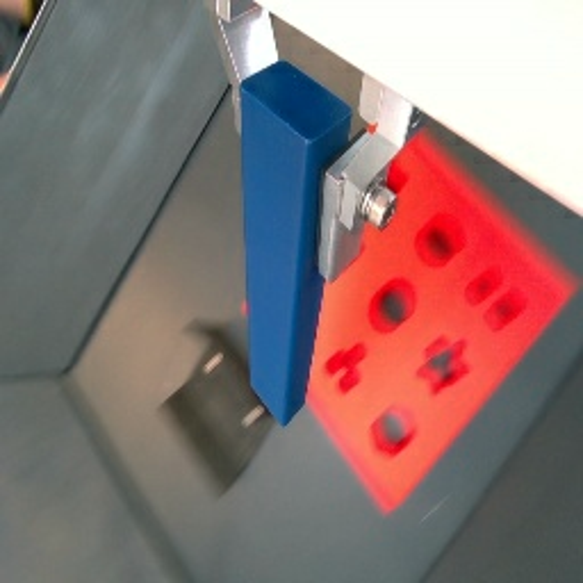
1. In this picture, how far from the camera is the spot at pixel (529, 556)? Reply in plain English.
The z-distance from the camera to the spot at pixel (529, 556) is 12.3 in.
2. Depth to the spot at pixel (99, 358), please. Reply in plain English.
The spot at pixel (99, 358) appears at a camera distance of 21.5 in.
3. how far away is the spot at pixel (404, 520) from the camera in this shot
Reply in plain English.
The spot at pixel (404, 520) lies at roughly 15.4 in from the camera.
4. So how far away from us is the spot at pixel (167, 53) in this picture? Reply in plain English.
The depth at the spot at pixel (167, 53) is 18.8 in.
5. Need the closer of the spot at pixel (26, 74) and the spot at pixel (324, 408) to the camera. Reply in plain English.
Between the spot at pixel (324, 408) and the spot at pixel (26, 74), the nearer to the camera turns out to be the spot at pixel (324, 408).
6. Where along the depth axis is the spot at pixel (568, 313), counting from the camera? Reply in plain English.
In this image, the depth of the spot at pixel (568, 313) is roughly 14.2 in.
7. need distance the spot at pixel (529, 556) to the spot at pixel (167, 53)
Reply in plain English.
The spot at pixel (529, 556) and the spot at pixel (167, 53) are 23.1 in apart.
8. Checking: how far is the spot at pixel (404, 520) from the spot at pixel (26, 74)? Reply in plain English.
distance from the spot at pixel (404, 520) to the spot at pixel (26, 74) is roughly 23.9 in
